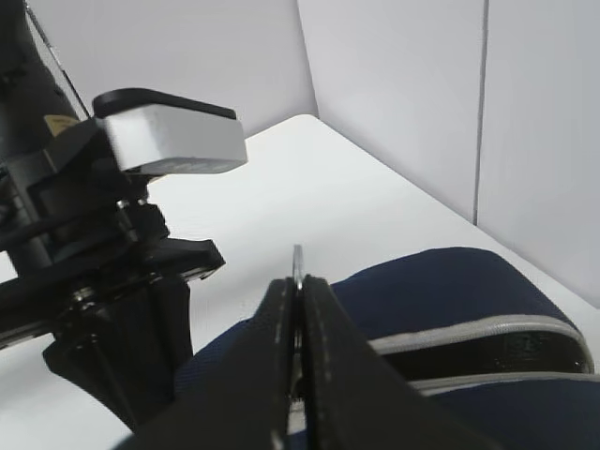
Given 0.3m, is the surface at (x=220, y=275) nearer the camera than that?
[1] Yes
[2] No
2
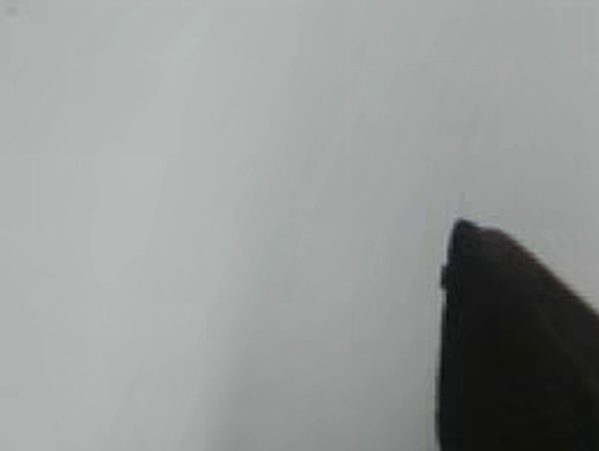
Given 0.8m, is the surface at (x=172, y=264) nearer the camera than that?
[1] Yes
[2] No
1
